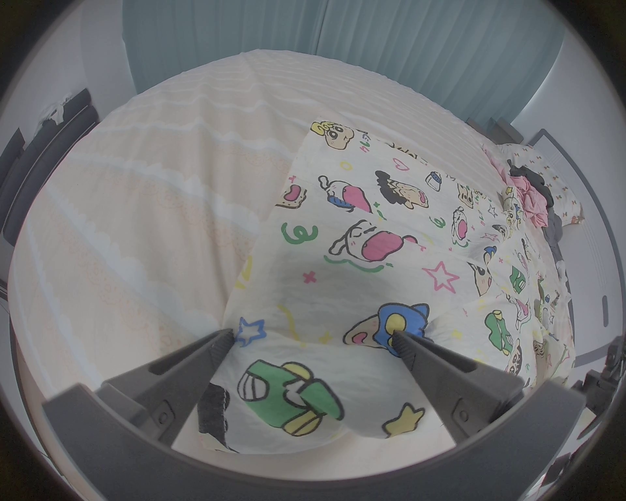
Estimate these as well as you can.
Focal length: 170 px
whats closer to the camera point [239, 370] or point [458, 309]
=> Point [239, 370]
In this picture, how far from the camera is point [206, 166]?
=> 12.4 centimeters
How much distance lies between point [254, 109] and point [458, 309], point to point?
=> 30.7 centimeters
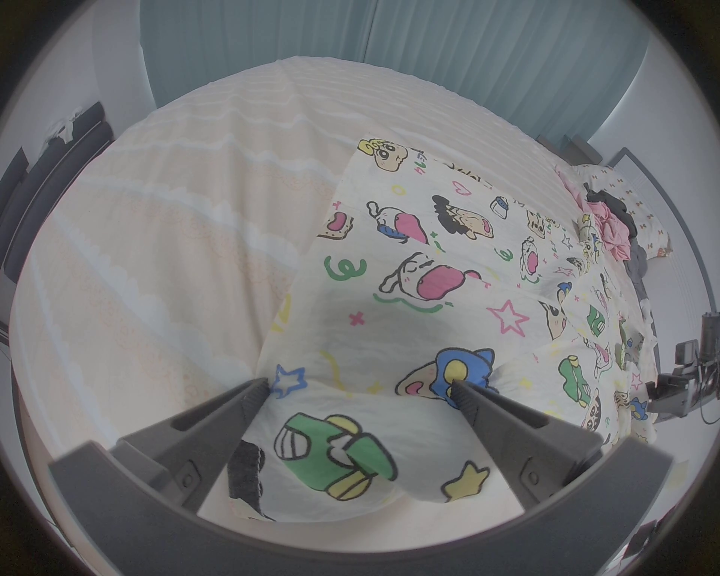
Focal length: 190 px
whats closer to the camera point [440, 134] or point [269, 279]
=> Point [269, 279]
In this picture, how far from the camera is point [530, 216]?
=> 19.2 centimeters
How much distance lies between point [440, 134] and point [269, 279], point to point?
=> 33.7 centimeters
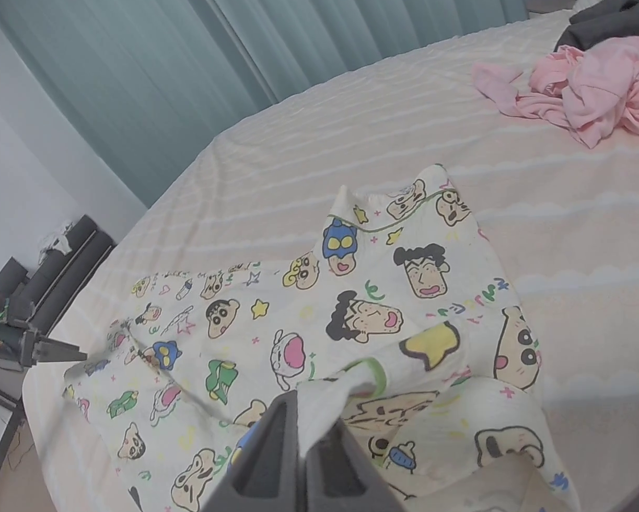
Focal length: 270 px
whats closer to the camera point [108, 171] or point [158, 353]
=> Point [158, 353]
In this picture, how far from the camera is point [337, 201]?
=> 28.0 centimeters
How much distance lies between point [428, 223] and point [103, 363], point to point?
=> 47.5 centimeters
